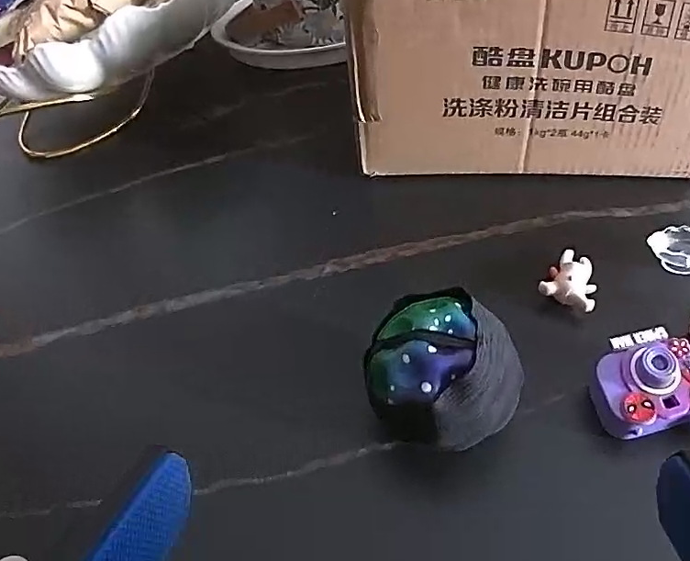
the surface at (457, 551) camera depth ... 0.207 m
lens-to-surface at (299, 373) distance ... 0.275 m
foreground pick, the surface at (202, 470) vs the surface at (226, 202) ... the surface at (202, 470)
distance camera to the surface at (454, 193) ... 0.350 m
